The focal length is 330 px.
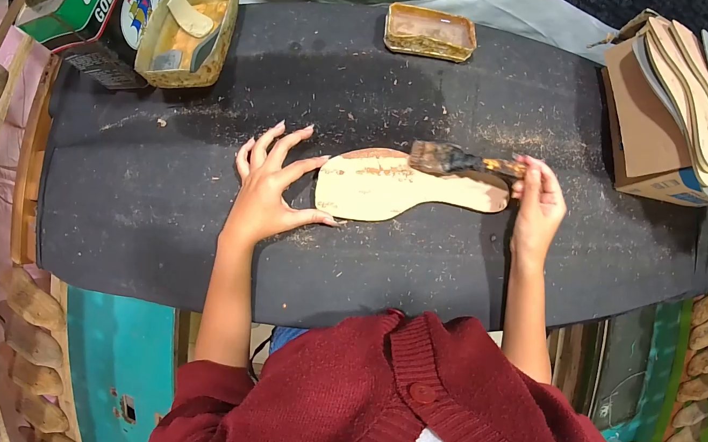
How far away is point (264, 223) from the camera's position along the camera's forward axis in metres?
0.349

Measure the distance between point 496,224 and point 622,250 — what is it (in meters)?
0.265

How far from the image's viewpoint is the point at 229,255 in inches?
13.54

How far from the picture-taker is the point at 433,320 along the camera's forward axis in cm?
28.6

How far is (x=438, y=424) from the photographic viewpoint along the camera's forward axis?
187 millimetres

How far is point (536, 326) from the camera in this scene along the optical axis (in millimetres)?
334

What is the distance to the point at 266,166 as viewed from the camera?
1.152 ft

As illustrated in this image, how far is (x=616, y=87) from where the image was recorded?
1.202 ft

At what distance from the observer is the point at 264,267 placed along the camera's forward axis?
1.282 ft

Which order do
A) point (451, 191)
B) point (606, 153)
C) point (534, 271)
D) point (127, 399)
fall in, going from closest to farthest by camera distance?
point (534, 271)
point (451, 191)
point (606, 153)
point (127, 399)

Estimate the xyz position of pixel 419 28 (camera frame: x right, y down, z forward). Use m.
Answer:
(0.090, -0.275, 0.410)

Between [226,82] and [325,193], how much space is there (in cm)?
23.5

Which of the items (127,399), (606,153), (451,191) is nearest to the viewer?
(451,191)

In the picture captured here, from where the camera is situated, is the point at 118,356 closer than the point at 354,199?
No

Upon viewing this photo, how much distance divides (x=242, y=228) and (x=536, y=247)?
32.4cm

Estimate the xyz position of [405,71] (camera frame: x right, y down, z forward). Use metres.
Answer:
(0.071, -0.210, 0.427)

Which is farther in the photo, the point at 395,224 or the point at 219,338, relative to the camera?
the point at 395,224

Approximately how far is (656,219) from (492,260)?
385 mm

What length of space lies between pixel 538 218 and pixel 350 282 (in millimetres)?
232

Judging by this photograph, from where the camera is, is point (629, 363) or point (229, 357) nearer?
point (229, 357)

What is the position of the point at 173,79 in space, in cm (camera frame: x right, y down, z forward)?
(-23.1, -17.6, 34.5)

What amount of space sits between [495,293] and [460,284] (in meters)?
0.051

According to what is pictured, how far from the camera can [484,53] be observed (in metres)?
0.424
